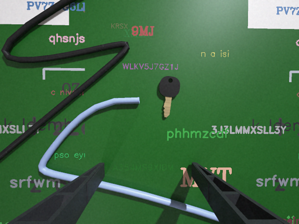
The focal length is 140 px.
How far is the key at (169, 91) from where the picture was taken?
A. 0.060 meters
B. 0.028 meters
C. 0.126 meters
C.
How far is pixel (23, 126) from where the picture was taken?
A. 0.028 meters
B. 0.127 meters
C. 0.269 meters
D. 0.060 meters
B.
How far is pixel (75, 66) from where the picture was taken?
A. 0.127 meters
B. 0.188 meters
A.
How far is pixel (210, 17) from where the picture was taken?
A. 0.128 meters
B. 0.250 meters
A.
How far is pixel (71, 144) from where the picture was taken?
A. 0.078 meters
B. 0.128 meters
B.
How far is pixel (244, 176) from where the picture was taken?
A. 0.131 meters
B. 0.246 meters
A.
